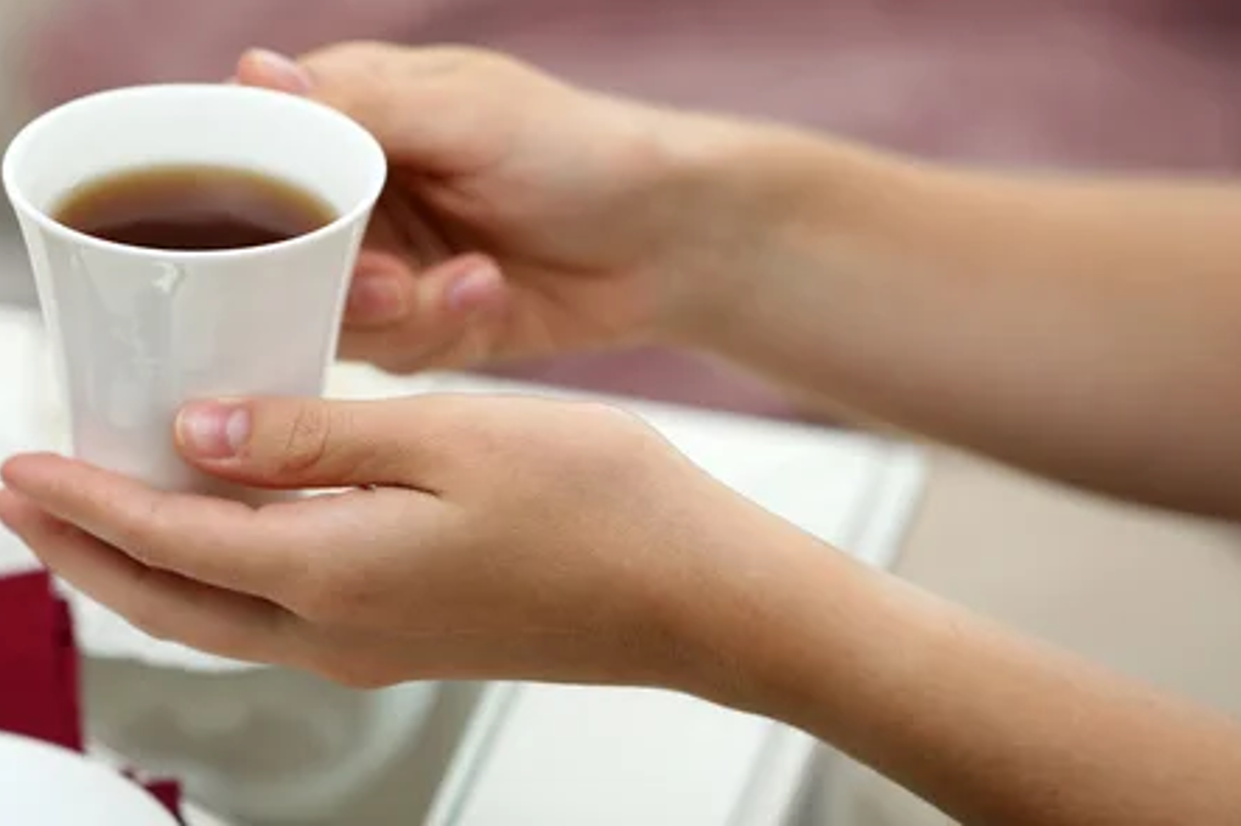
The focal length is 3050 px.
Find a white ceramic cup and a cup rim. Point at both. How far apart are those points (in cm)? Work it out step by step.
White ceramic cup: at (186, 295), depth ≈ 64.4 cm
Cup rim: at (189, 253), depth ≈ 63.4 cm
Offset in the image plane ≈ 0.9 cm
Depth offset = 64.4 - 63.4 = 1.0 cm
Straight-line distance = sqrt(offset in the image plane^2 + depth offset^2) = sqrt(0.9^2 + 1.0^2) = 1.3 cm
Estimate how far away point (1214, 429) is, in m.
0.86
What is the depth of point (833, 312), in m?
0.87
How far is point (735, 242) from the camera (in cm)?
87.4
